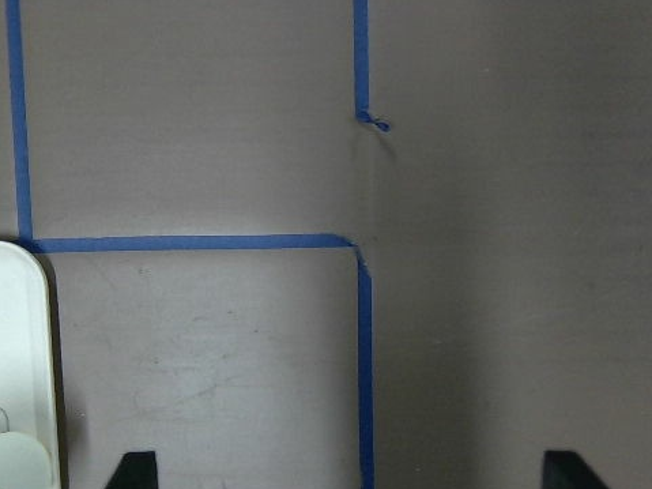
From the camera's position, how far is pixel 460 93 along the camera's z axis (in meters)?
0.44

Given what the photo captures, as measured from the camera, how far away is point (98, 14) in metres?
0.43

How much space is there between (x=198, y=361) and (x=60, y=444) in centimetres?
12.0

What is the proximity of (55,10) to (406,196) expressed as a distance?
0.907 ft

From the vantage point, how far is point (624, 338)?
1.504ft

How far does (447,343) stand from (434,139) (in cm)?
14.6

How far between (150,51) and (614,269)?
0.36 meters

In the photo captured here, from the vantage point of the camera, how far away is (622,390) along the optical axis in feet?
1.52

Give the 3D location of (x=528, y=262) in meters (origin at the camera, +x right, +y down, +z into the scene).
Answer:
(0.143, 0.012, 0.452)

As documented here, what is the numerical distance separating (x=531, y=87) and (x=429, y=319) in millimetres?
176

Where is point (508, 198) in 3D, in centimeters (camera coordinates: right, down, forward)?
(12.8, -3.3, 44.7)

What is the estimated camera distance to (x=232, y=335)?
1.489 feet

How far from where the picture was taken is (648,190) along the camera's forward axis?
1.472 ft

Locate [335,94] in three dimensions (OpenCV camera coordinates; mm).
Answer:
(7, -104, 438)

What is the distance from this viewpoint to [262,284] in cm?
45.1

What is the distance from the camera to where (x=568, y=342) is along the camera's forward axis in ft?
1.50

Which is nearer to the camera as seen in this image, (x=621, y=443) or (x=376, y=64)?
(x=376, y=64)

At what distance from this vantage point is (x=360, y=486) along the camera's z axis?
18.35 inches

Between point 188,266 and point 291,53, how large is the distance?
166 millimetres
